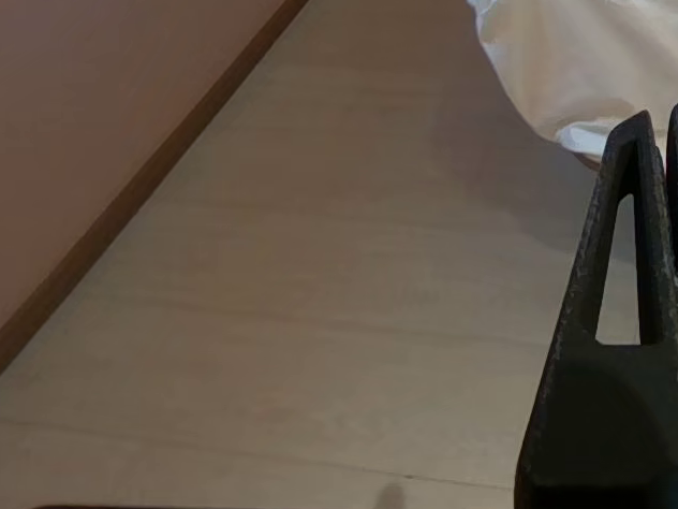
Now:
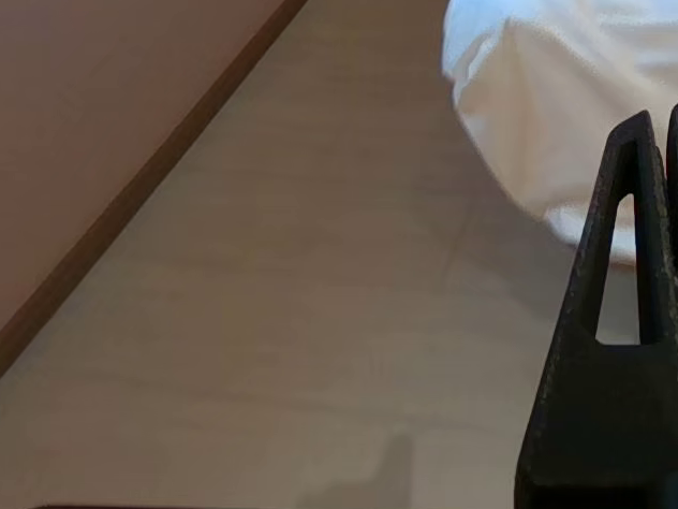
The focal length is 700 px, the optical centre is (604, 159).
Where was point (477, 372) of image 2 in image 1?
[493, 294]
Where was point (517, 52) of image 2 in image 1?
out of view
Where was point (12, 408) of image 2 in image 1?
[71, 330]
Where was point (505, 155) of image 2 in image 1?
[522, 76]
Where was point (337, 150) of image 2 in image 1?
[358, 107]
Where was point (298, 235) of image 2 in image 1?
[325, 181]
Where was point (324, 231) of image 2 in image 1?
[349, 177]
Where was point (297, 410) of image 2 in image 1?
[330, 328]
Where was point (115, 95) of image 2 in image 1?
[155, 53]
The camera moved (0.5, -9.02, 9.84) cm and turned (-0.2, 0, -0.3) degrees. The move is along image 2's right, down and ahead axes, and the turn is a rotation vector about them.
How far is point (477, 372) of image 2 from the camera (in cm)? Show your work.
In image 1: (493, 294)
Lens distortion: small
Corrected for the turn = (493, 294) rotated by (0.2, 0, 0.3) degrees = (492, 291)
Shift in y = 291 − 372 = -81 px
Pixels from centre = 291 − 159 = 132 px
Depth = (focal length × move down − pixels from centre × move ahead) ÷ shift = (700 × (-9.02) − 132 × 9.84) ÷ (-81) = (-6314 − 1298.88) ÷ (-81) = -7612.88 ÷ (-81) = 94.0 cm
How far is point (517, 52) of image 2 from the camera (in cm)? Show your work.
In image 1: out of view, so can't triangulate
Depth by eye ≈ 58.5 cm
